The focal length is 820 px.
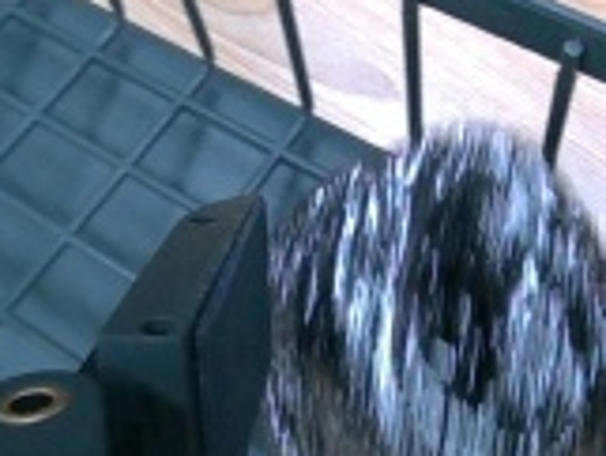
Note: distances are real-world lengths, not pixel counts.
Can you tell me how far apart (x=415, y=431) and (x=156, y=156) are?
0.432 ft

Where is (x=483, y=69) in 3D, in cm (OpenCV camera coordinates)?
(5.2, -4.5, 23.2)

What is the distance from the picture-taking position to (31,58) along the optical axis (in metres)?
0.216

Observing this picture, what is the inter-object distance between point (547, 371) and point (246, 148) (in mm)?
127

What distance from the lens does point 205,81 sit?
0.205 meters

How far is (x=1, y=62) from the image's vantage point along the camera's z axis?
0.217 meters

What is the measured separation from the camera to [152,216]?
19.5cm

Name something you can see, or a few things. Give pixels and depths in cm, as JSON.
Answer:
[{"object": "scrubber ball", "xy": [449, 348], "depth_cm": 8.3}]

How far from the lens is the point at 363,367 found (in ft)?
0.281

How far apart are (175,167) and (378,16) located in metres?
0.085

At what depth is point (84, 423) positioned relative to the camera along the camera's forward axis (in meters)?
0.068

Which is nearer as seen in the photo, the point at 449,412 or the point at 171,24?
the point at 449,412

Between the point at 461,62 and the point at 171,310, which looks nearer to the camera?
the point at 171,310

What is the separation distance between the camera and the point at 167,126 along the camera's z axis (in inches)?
7.97

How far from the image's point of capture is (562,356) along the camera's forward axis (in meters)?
0.082

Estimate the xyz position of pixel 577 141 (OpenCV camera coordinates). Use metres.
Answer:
(0.075, -0.024, 0.217)

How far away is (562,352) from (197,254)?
0.040 meters
